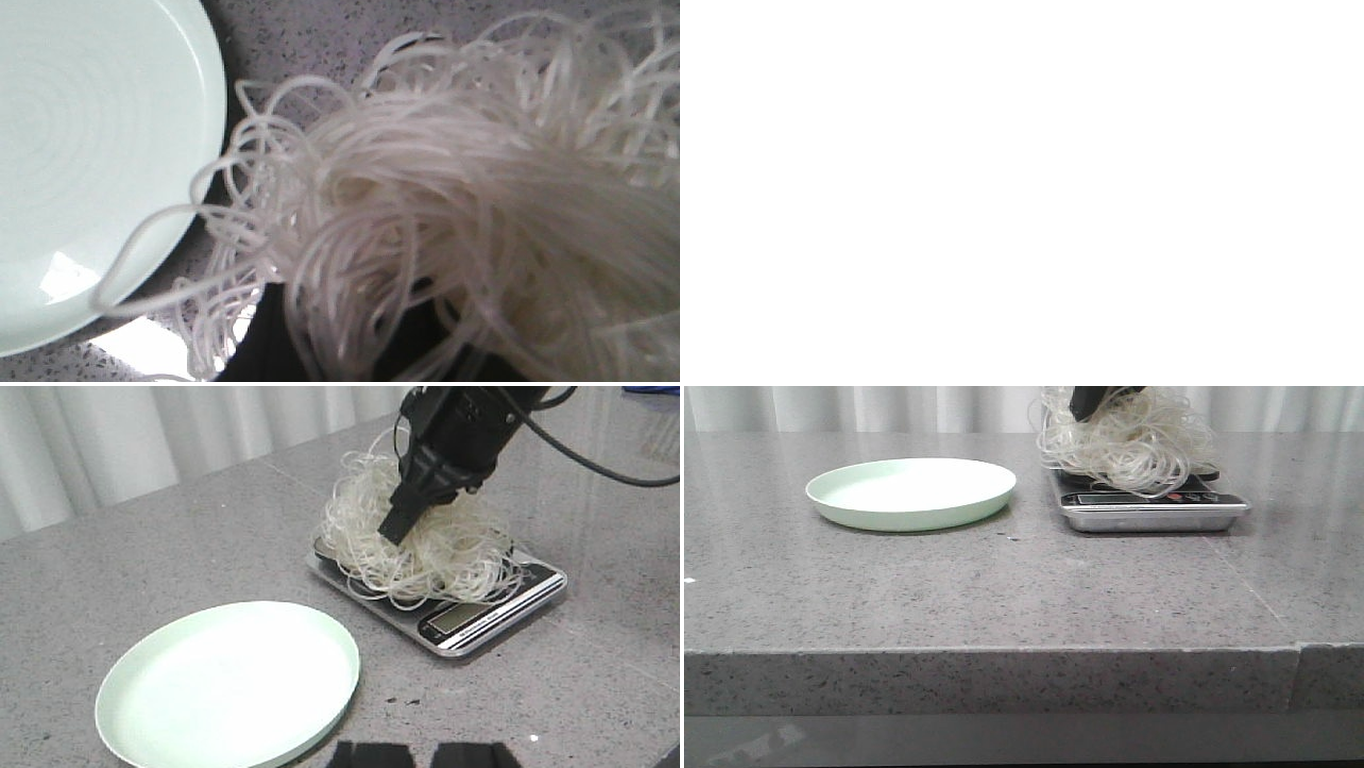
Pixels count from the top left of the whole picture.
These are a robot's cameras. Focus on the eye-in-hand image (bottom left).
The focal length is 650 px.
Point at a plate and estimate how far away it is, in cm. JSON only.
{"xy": [224, 687], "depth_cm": 48.1}
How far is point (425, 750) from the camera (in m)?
0.43
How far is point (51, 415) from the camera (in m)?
0.71
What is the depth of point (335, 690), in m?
0.47
